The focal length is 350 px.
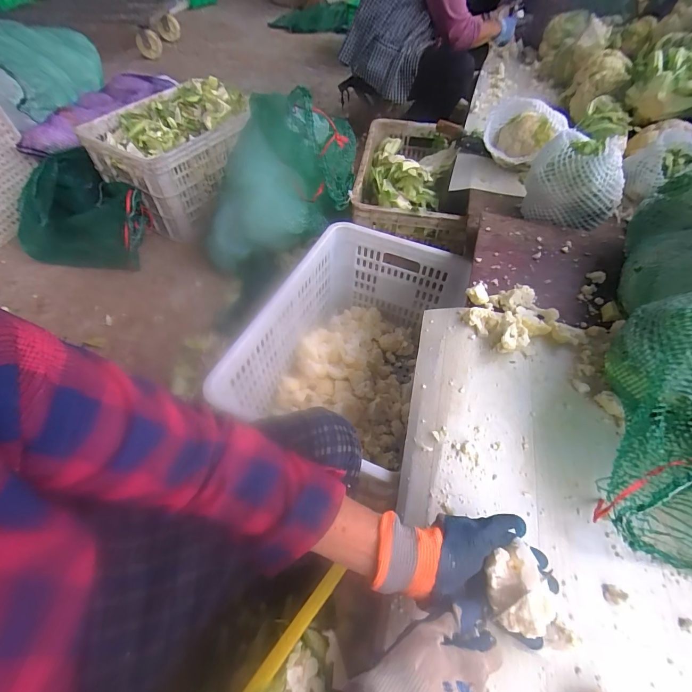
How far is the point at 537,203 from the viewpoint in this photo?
2.716ft

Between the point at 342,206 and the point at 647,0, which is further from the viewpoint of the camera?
the point at 647,0

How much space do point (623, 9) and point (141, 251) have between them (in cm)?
182.5

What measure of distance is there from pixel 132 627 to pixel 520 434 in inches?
19.31

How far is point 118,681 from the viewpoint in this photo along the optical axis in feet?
1.000

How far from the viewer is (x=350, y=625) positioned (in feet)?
1.582

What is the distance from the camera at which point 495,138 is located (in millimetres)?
1000

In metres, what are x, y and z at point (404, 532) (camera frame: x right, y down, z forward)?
(0.056, 0.178, 0.339)

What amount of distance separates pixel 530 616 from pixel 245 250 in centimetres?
109.7

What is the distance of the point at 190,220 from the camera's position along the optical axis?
127.0cm

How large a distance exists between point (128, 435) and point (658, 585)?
1.800 ft

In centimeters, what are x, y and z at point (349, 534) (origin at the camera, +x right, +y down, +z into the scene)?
(0.3, 17.6, 33.2)

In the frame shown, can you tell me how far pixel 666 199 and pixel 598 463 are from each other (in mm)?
468

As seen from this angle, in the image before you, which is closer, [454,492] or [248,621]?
[454,492]

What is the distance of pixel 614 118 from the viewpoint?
33.91 inches

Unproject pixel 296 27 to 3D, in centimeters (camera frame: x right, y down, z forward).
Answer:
(-27.4, -175.3, 194.9)

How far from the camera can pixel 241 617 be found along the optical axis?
67.1 centimetres

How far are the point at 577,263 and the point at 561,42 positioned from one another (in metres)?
1.074

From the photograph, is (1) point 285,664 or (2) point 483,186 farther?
(2) point 483,186

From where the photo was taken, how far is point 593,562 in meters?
0.403

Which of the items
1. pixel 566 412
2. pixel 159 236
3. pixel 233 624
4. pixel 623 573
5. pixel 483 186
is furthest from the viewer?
pixel 159 236

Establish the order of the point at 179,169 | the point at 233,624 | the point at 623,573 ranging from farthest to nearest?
the point at 179,169 > the point at 233,624 > the point at 623,573

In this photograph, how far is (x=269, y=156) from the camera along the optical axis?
100.3 centimetres
